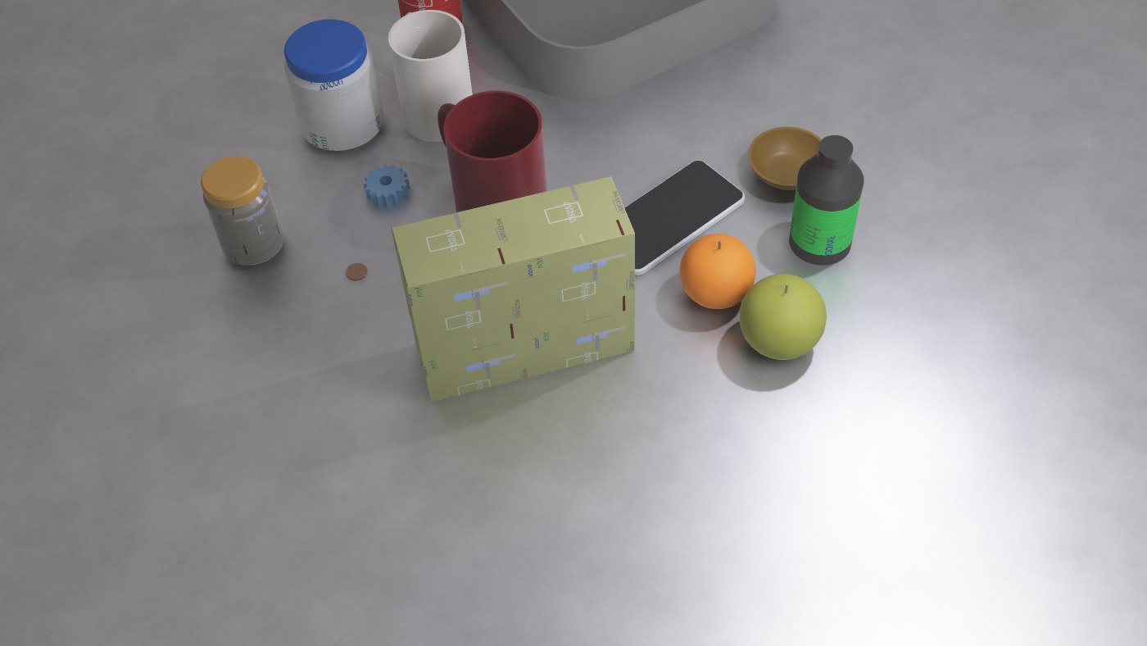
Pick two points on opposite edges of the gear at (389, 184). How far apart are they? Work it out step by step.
Actual span: about 4.3 cm
Endpoints: (365, 191), (408, 180)
Span in the image = sqrt((408 - 365)^2 + (191 - 180)^2) = 44 px
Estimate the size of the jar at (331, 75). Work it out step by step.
Actual span: about 12.9 cm
Endpoints: (318, 21), (349, 148)
Span in the image = sqrt((349 - 318)^2 + (148 - 21)^2) = 131 px
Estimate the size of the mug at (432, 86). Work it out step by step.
Actual span: about 13.0 cm
Endpoints: (423, 11), (440, 141)
Span in the image = sqrt((440 - 423)^2 + (141 - 11)^2) = 131 px
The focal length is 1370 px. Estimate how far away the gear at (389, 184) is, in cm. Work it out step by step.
Distance = focal length * actual span / span in the image = 1370 * 4.3 / 44 = 133.9 cm
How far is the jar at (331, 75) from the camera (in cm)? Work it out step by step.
Distance = focal length * actual span / span in the image = 1370 * 12.9 / 131 = 134.9 cm
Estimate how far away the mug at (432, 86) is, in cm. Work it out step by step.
Distance = focal length * actual span / span in the image = 1370 * 13.0 / 131 = 136.0 cm
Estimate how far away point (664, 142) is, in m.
1.391
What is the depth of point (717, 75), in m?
1.447
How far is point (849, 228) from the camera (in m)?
1.256
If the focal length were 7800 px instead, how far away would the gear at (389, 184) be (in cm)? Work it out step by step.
Distance = focal length * actual span / span in the image = 7800 * 4.3 / 44 = 762.3 cm
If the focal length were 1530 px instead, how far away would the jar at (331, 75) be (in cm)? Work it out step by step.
Distance = focal length * actual span / span in the image = 1530 * 12.9 / 131 = 150.7 cm
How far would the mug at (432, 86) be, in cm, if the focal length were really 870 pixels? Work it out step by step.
Distance = focal length * actual span / span in the image = 870 * 13.0 / 131 = 86.3 cm
